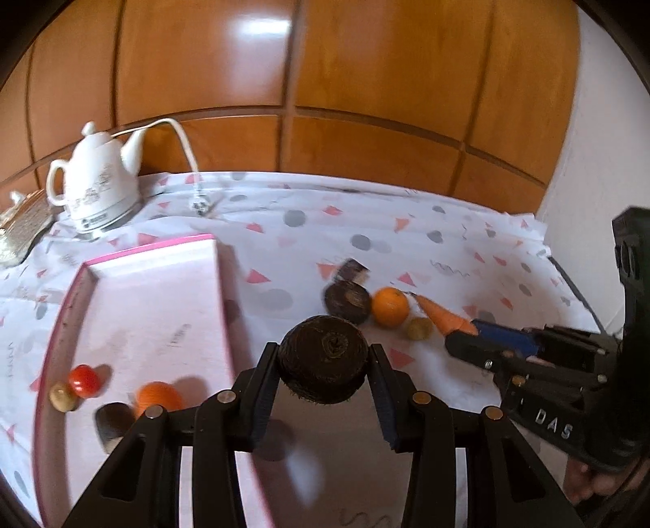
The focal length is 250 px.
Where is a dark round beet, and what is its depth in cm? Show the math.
Location: (324, 360)
Edges: (279, 347), (366, 370)
Span in the image = √((366 - 279)² + (370 - 347)²) = 90 px
Physical span ≈ 4.0 cm
Depth = focal length · physical span / span in the image = 250 · 4.0 / 90 = 11.1 cm
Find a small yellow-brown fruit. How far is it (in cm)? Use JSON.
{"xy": [419, 328], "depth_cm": 22.3}
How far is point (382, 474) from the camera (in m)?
0.132
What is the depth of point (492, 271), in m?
0.360
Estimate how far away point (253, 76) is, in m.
0.318
